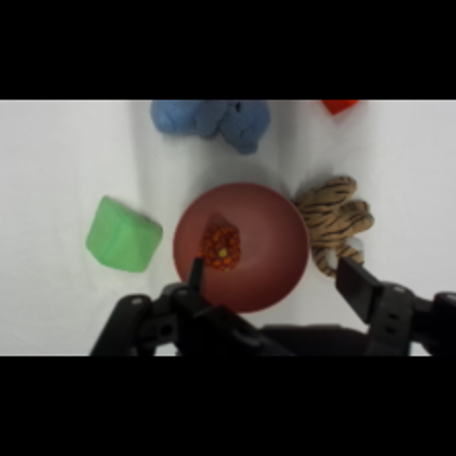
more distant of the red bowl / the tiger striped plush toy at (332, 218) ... The red bowl
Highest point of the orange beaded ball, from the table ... 1.5 in
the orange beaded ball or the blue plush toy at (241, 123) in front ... The blue plush toy
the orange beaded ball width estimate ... 2.2 in
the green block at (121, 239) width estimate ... 3.4 in
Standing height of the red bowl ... 2.2 in
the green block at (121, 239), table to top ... 1.9 in
